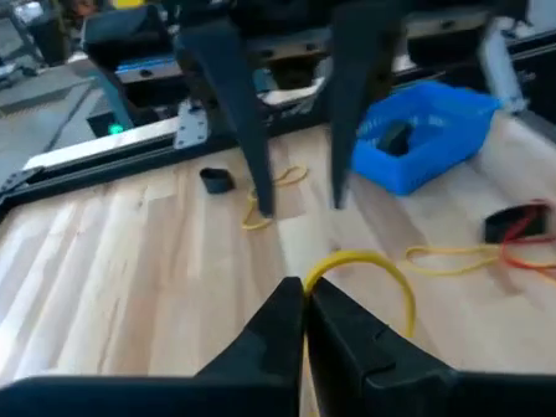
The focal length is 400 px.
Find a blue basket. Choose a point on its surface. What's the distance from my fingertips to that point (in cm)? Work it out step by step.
Where the fingertips would meet: at (306, 297), depth ≈ 11.0 cm
Blue basket: at (447, 112), depth ≈ 48.6 cm
Forward = object depth - fingertip depth = 48.6 - 11.0 = 37.6 cm
Right of the fingertips ≈ 20.6 cm
Down from the fingertips ≈ -15.8 cm
Straight-line distance = √(forward² + right² + down²) = √(37.6² + 20.6² + (-15.8)²) = 45.7 cm
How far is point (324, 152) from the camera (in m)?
0.538
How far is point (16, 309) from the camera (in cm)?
43.8
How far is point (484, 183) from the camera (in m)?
0.416
